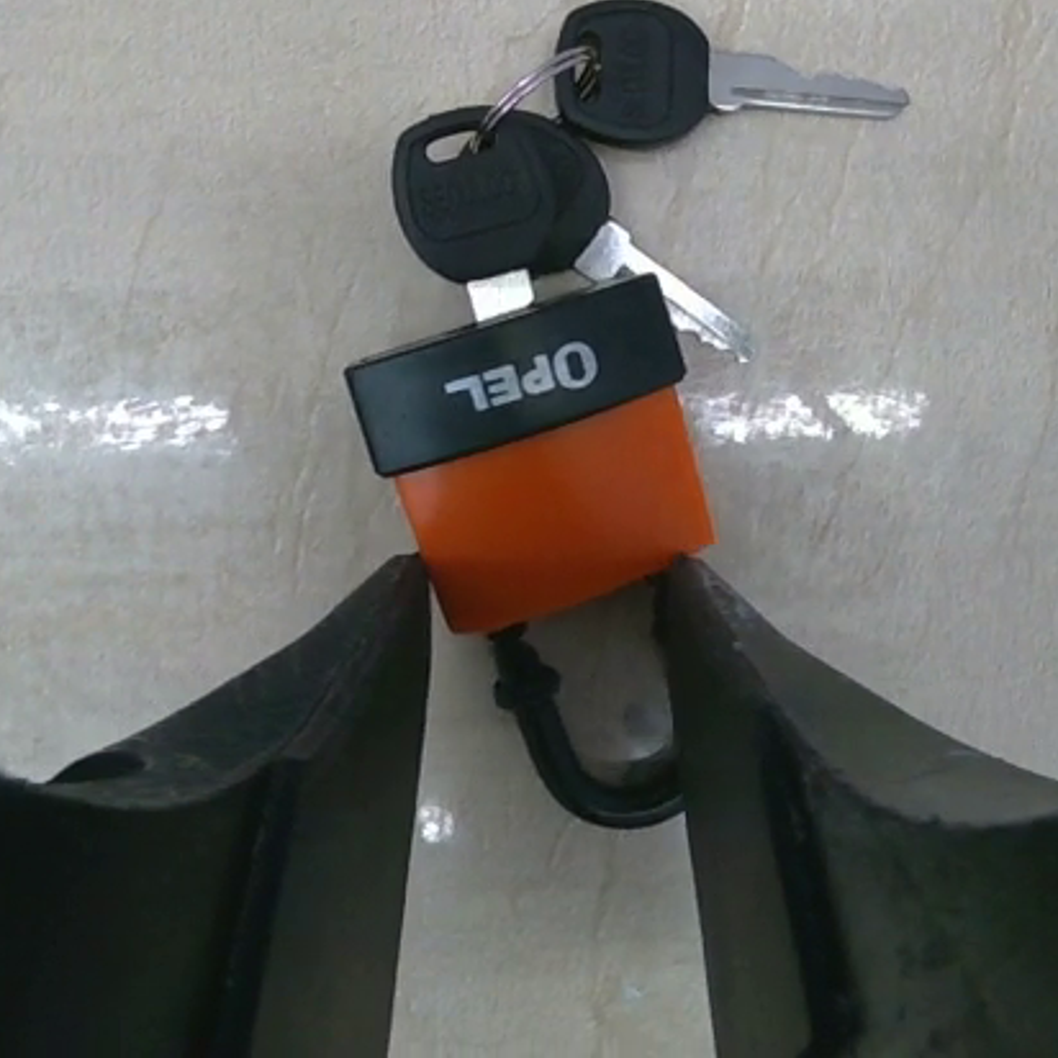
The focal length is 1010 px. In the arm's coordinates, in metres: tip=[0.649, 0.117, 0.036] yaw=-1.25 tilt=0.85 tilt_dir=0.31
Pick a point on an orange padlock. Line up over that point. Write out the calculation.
Orange padlock: pixel (543, 481)
Where the gripper would land: (549, 578)
Error right in the image ≈ -0.001 m
Error up in the image ≈ 0.014 m
Image right, in the arm's axes = (cos(yaw), sin(yaw)) = (cos(-1.25), sin(-1.25)) = (0.315, -0.949)
Image up, in the arm's axes = (-sin(yaw), cos(yaw)) = (0.949, 0.315)
Move = error right × image right + error up × image up = -0.001 × (0.315, -0.949) + 0.014 × (0.949, 0.315) = (0.013, 0.005) m
Target = tip + move = (0.649, 0.117) + (0.013, 0.005) = (0.662, 0.122) m
Distance to move = √(0.013² + 0.005²) = 0.014 m
Lined up to begin with (within 0.02 m)? 0.014 < 0.02, so yes
